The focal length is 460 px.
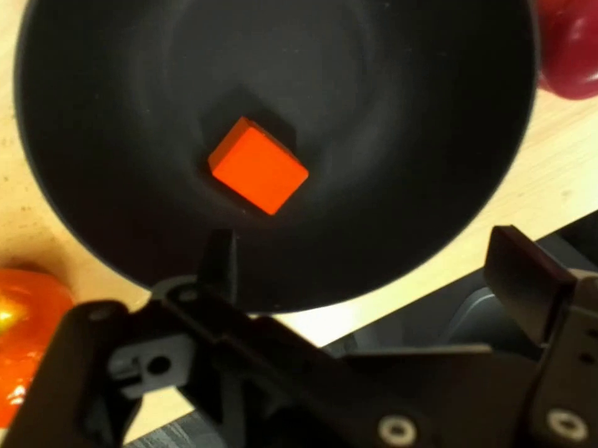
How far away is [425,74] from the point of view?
18.8cm

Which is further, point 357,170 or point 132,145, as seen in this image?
point 357,170

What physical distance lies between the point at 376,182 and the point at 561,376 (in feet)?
0.465

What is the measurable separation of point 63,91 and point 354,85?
11.8 centimetres

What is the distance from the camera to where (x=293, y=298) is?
18.9cm

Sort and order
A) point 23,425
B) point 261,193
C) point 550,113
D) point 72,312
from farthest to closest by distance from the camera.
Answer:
point 550,113, point 261,193, point 72,312, point 23,425

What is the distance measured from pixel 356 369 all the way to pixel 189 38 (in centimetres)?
15.9

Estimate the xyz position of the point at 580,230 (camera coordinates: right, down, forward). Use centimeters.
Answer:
(93.5, 2.2, 153.0)

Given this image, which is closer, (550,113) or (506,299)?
(506,299)

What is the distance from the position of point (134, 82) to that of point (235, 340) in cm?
13.3

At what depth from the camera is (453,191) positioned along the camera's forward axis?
7.23 inches

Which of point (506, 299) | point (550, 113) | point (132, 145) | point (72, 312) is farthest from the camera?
point (550, 113)

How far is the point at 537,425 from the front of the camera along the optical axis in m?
0.069

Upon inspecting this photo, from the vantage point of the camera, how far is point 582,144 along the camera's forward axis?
260 mm

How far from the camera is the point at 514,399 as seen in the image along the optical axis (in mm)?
79

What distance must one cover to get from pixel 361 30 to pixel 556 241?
1315mm

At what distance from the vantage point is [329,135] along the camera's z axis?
8.40 inches

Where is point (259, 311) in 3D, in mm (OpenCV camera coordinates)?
(-16, 35, 180)

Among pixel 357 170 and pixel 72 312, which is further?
pixel 357 170

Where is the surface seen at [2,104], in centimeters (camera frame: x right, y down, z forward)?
(-12.6, -5.1, 19.4)

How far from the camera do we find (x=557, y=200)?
285 millimetres

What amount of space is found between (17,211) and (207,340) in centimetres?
17.9

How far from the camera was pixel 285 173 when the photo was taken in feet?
0.676
